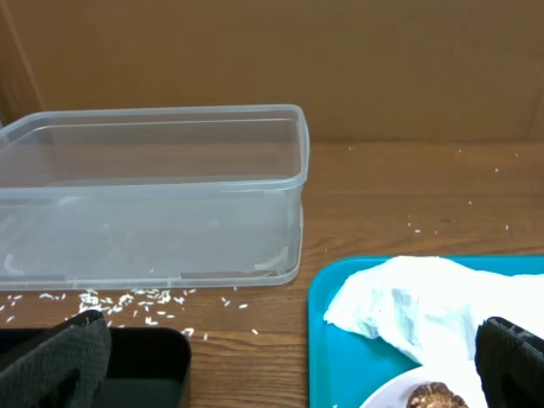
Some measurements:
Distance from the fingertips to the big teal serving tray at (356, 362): 7.7 inches.
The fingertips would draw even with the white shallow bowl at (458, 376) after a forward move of 3.7 inches.
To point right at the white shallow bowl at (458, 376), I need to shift 4.0 inches right and 5.3 inches down.
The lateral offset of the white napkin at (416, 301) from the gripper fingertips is 3.3 inches right.
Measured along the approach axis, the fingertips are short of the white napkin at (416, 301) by 5.3 inches.
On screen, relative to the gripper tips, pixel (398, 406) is lower.
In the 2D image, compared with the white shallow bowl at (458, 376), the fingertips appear higher.
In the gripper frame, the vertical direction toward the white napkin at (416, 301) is down.
